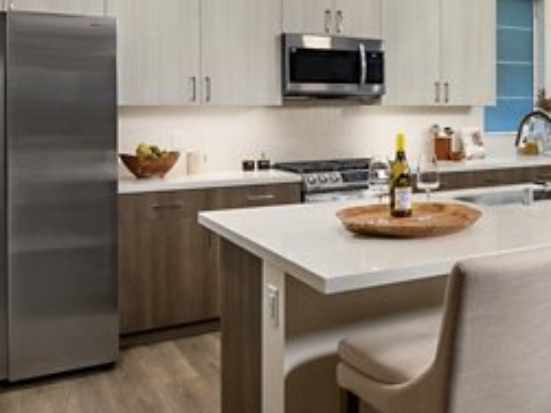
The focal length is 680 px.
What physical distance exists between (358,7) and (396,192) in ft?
9.02

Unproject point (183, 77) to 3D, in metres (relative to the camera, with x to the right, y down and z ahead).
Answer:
(-0.53, -0.78, 4.19)

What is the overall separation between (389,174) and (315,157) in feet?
8.42

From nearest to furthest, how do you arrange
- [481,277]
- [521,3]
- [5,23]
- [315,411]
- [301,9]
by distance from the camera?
1. [481,277]
2. [315,411]
3. [5,23]
4. [301,9]
5. [521,3]

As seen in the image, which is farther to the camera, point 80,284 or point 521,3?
point 521,3

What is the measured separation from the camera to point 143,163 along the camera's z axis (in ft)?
13.4

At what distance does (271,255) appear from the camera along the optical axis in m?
1.87

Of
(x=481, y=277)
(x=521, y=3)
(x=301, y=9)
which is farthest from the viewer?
(x=521, y=3)

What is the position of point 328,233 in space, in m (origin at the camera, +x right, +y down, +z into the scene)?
(0.17, 0.08, 2.09)

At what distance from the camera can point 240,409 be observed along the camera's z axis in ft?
8.25

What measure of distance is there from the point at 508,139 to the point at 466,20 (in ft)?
3.96

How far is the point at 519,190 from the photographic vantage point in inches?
113

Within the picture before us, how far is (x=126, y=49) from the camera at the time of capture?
4050mm

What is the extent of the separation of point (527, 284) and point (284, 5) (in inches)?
130

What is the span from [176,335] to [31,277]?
934 millimetres

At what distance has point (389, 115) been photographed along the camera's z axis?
5.06m

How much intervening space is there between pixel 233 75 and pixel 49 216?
1.40m

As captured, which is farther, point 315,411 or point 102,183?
point 102,183

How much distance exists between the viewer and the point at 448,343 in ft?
4.78

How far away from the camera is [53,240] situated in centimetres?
354

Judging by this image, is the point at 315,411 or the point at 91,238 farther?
the point at 91,238

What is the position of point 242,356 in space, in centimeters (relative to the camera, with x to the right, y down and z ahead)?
(-9, 49, 241)

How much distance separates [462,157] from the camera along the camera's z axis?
5105mm
